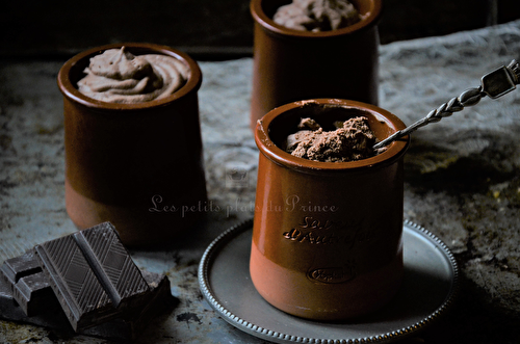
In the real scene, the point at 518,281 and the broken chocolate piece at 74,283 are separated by 22.8 cm, point to point.
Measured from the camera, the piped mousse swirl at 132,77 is 50.0 cm away.
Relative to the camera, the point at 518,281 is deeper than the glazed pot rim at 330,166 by 7.7 cm.
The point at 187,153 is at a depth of 51.3 cm.
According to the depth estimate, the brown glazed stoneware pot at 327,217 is 43.8 cm from the camera.
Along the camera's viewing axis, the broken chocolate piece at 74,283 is 45.2 cm out.
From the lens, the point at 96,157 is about 49.8 cm away.
